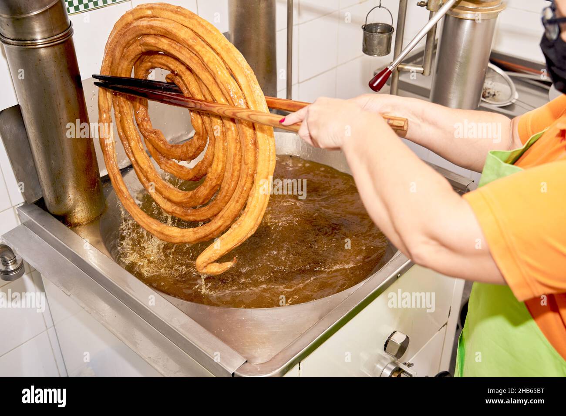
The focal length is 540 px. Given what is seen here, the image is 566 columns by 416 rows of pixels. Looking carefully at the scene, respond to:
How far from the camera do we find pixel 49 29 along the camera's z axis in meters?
1.28

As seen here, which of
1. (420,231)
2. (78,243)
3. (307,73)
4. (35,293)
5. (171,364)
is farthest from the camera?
(307,73)

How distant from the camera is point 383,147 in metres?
0.88

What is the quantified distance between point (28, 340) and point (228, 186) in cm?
99

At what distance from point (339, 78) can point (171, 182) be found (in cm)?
120

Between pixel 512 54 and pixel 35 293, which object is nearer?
pixel 35 293

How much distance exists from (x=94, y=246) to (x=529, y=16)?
2094mm

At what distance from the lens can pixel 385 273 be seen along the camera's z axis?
52.2 inches

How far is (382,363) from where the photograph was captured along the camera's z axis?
57.8 inches

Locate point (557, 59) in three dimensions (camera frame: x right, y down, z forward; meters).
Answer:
(0.43, -0.23, 0.86)

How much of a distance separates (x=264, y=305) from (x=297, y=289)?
10 centimetres

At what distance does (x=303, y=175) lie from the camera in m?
1.80

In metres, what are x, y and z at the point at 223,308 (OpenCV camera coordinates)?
(-0.14, 0.24, 1.27)

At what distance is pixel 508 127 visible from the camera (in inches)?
47.6

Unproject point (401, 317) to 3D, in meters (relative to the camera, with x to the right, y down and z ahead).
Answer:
(0.32, 0.30, 1.47)

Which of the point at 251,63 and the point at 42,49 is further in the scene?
the point at 251,63

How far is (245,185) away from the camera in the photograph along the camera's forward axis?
3.96 feet

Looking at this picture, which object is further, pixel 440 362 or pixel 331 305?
pixel 440 362

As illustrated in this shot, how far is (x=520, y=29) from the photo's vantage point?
2.46m

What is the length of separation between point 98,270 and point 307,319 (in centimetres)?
52

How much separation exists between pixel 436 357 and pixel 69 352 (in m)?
1.20

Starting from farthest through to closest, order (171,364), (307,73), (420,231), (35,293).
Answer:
(307,73), (35,293), (171,364), (420,231)

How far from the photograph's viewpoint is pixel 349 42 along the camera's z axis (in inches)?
99.8
